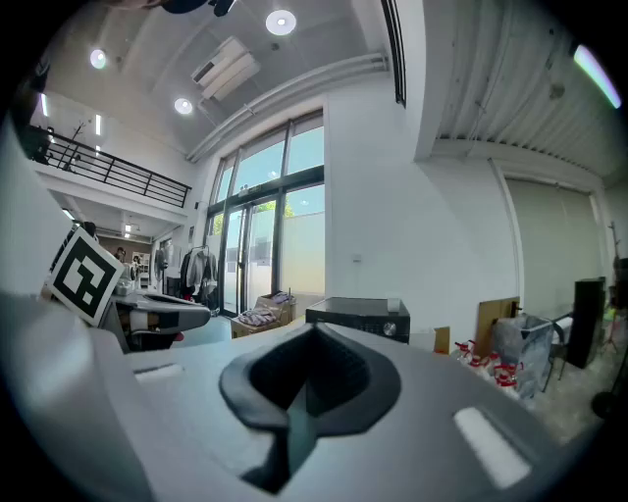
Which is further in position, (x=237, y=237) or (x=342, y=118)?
(x=237, y=237)

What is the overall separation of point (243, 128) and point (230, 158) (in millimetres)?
1187

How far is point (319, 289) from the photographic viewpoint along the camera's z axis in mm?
2031

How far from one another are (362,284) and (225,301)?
3.037m

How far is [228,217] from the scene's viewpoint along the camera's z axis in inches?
126.86

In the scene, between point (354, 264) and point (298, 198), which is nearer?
point (354, 264)

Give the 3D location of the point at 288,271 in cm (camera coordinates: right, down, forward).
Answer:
(-41.6, 28.6, 230.3)

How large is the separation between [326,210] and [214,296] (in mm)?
3113

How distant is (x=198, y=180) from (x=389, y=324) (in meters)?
5.970

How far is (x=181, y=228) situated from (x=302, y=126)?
4.897 m

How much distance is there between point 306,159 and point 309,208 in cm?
101.2

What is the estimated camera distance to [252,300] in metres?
2.640

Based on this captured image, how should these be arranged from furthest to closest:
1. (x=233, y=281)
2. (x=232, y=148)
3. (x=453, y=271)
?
(x=232, y=148) → (x=233, y=281) → (x=453, y=271)

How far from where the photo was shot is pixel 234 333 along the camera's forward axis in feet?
4.930

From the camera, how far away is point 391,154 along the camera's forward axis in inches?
59.79

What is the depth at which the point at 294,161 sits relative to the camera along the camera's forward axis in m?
2.564

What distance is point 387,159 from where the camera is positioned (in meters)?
1.536

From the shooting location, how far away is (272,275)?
240.3 cm

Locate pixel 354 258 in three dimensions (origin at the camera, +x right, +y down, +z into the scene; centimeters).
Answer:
(42.8, 5.9, 159.4)

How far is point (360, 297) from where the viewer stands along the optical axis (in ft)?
4.980

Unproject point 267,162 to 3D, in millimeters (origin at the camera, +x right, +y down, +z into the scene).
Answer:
(-1073, -2028, 2938)

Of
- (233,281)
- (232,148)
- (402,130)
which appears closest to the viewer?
(402,130)
